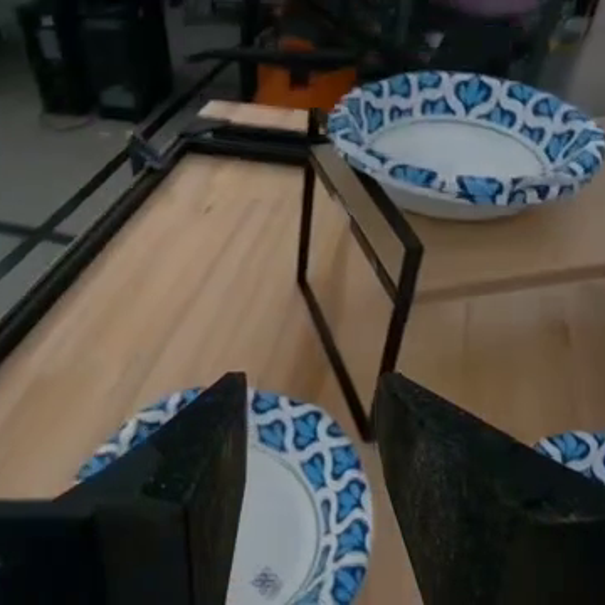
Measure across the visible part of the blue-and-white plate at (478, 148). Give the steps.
True size ≈ 17.5 cm
Opposite edges: (328, 134), (603, 157)
Apparent size = √((603 - 328)² + (157 - 134)²) = 276 px
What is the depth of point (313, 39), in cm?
232.4
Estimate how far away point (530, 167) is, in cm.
39.6
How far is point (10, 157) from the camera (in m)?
2.616
